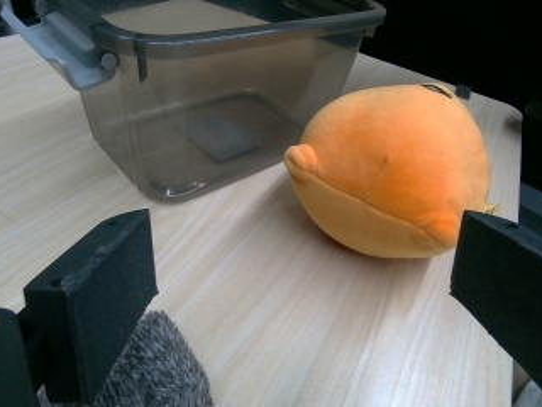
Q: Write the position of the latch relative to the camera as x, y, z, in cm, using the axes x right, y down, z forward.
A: [-11.4, -8.6, 19.9]
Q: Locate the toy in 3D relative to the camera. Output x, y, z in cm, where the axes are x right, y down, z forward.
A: [6.7, -1.7, 20.7]
